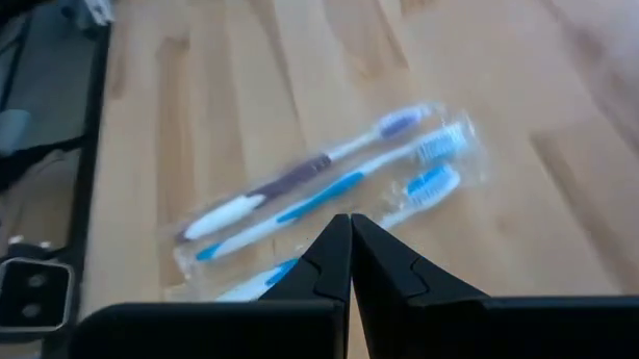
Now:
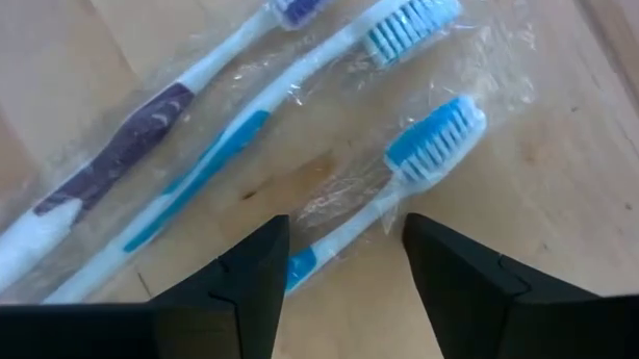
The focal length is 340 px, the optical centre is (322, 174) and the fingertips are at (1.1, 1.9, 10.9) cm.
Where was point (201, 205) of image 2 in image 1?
[318, 211]
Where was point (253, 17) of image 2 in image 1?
[367, 133]
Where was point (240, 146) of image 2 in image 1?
[345, 186]
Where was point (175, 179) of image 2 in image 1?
[311, 194]
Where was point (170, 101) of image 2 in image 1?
[320, 162]
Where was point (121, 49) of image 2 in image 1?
[305, 138]
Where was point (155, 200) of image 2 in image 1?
[299, 201]
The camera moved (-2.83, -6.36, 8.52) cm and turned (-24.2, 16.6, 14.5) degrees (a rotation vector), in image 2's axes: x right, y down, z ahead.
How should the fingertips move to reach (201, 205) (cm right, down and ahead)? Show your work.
In image 1: (318, 211)
Lens distortion: small
Corrected for the turn = (318, 211) rotated by (24.2, -16.6, -14.5) degrees = (204, 76)
Parallax in y = 76 − 205 = -129 px
Pixels from centre = 76 − 174 = -98 px
Depth = (focal length × move down − pixels from centre × move ahead) / parallax = (340 × (-6.36) − (-98) × 8.52) / (-129) = (-2162.4 − (-834.96)) / (-129) = -1327.44 / (-129) = 10.3 cm
Right of the camera = (x − centre x) × depth / focal length = (201 − 322) × 10.3 / 340 = -3.7 cm
Down from the camera = (y − centre y) × depth / focal length = (205 − 174) × 10.3 / 340 = 0.9 cm
From the fingertips = (right, down, depth) − fingertips = (-3.7, 0.9, 10.3) − (1.1, 1.9, 10.9) = (-4.8, -1.0, -0.6) cm
Between the fingers? maybe
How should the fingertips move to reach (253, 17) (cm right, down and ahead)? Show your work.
In image 1: (367, 133)
Lens distortion: small
Corrected for the turn = (367, 133) rotated by (24.2, -16.6, -14.5) degrees = (232, -30)
Parallax in y = -30 − 17 = -47 px
Pixels from centre = -30 − 174 = -204 px
Depth = (focal length × move down − pixels from centre × move ahead) / parallax = (340 × (-6.36) − (-204) × 8.52) / (-47) = (-2162.4 − (-1738.08)) / (-47) = -424.32 / (-47) = 9.0 cm
Right of the camera = (x − centre x) × depth / focal length = (253 − 322) × 9.0 / 340 = -1.8 cm
Down from the camera = (y − centre y) × depth / focal length = (17 − 174) × 9.0 / 340 = -4.2 cm
From the fingertips = (right, down, depth) − fingertips = (-1.8, -4.2, 9.0) − (1.1, 1.9, 10.9) = (-2.9, -6.1, -1.9) cm
Between the fingers? no
